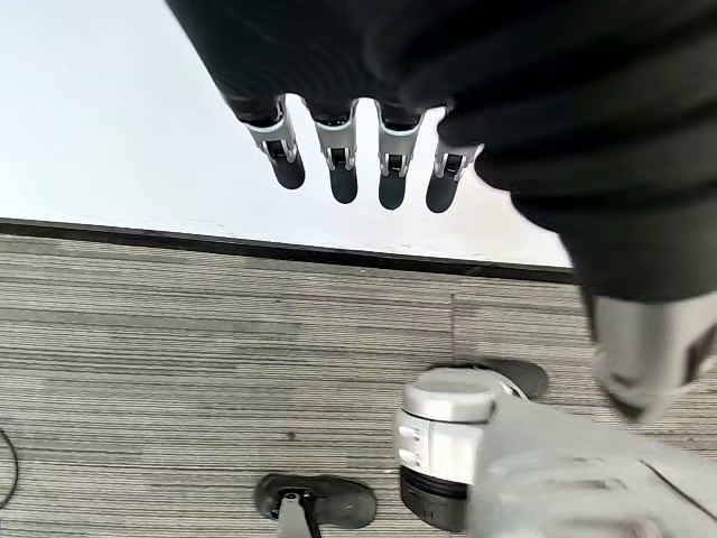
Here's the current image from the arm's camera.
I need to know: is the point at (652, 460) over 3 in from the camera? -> yes
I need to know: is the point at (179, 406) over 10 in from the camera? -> yes
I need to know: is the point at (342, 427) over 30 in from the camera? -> no
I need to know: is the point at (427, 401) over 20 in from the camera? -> no
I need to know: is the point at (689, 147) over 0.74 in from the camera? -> yes
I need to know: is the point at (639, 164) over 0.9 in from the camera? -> yes
